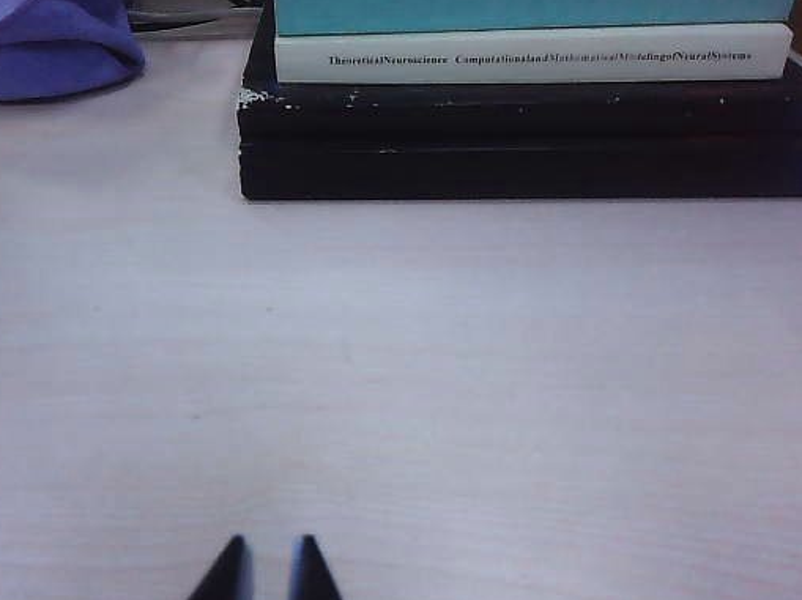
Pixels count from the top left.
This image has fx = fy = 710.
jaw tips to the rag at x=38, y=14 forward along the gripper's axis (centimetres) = 39.1
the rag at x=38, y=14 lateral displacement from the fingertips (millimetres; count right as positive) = -183
